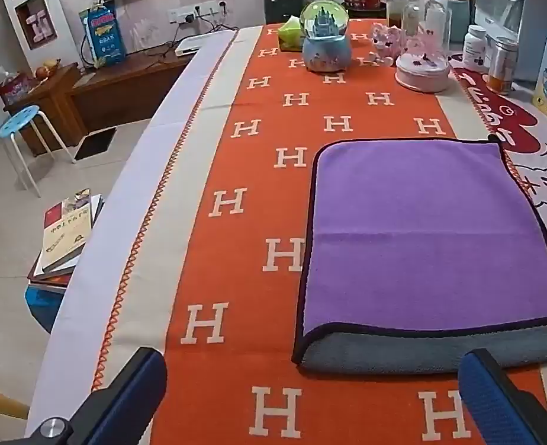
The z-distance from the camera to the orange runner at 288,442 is 26.8cm.
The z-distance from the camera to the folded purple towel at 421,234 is 38.9cm.
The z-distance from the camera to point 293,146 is 54.3cm.
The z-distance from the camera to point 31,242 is 166.4cm.
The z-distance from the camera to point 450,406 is 26.2cm.
